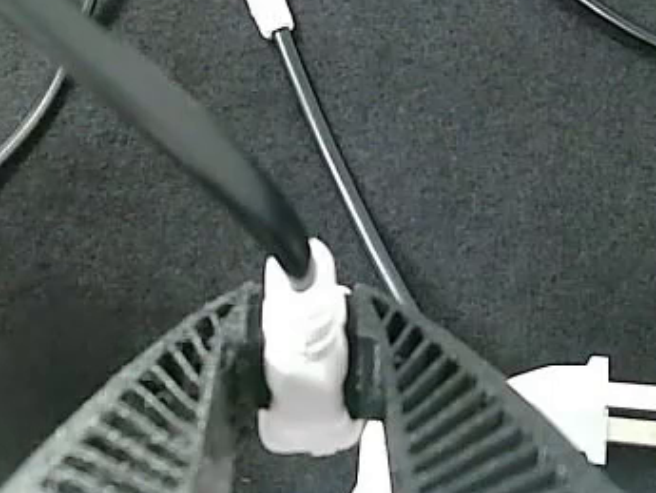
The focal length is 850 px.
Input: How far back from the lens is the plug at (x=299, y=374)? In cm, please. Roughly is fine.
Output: about 12 centimeters
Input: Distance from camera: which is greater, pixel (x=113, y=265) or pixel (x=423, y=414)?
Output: pixel (x=113, y=265)
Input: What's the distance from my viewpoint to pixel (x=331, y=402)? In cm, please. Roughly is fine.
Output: about 13 centimeters
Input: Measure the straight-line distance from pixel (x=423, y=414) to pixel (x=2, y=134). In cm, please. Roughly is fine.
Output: about 19 centimeters
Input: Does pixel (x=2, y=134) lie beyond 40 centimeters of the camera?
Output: no
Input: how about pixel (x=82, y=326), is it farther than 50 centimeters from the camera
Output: no
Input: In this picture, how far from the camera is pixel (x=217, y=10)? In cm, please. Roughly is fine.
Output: about 26 centimeters
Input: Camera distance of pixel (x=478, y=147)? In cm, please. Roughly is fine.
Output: about 22 centimeters
